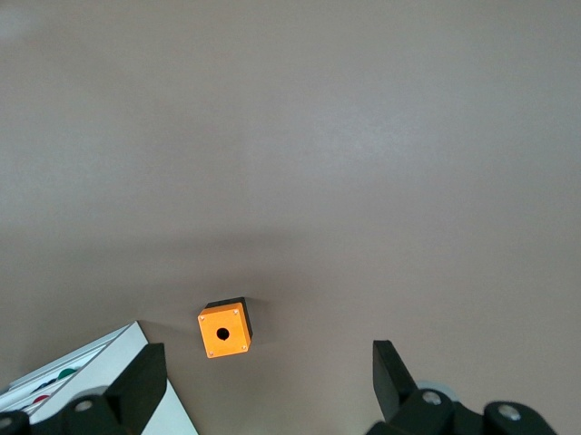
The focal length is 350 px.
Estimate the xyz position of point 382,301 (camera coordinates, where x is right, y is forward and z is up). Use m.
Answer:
(0.164, 0.641, -0.151)

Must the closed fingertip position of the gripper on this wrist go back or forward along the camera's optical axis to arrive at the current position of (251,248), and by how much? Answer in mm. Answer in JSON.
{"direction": "forward", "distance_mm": 473}

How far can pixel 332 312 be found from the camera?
646mm

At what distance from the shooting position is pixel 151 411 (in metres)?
0.132

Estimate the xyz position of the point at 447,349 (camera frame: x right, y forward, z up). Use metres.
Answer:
(0.286, 0.647, -0.242)

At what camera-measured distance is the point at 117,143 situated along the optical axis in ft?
2.041

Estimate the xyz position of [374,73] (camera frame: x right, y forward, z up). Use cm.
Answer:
(13.9, 59.4, 24.7)

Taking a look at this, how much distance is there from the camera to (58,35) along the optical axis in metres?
0.603

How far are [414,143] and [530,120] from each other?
0.655 feet

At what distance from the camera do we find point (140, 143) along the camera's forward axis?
2.038 ft

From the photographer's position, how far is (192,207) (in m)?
0.631

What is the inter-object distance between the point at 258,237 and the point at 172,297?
0.199 meters

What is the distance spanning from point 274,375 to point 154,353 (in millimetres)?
577

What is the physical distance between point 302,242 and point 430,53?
1.279 ft

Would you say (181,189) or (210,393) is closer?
(181,189)

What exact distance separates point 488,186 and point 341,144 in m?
0.267

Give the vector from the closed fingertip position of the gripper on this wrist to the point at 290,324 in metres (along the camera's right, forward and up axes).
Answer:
(0.006, 0.488, -0.137)

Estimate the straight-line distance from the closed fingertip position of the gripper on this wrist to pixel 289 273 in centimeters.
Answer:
47.8

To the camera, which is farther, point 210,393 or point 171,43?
point 210,393

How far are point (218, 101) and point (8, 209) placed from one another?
43.9 centimetres

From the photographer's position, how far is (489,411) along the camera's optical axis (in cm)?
9.6

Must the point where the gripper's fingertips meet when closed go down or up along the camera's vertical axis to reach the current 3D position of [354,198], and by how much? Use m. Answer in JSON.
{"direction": "up", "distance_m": 0.097}

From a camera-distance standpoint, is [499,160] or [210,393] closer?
[499,160]

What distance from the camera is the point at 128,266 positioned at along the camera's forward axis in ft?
2.126

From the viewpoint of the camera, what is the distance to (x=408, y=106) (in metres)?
0.599
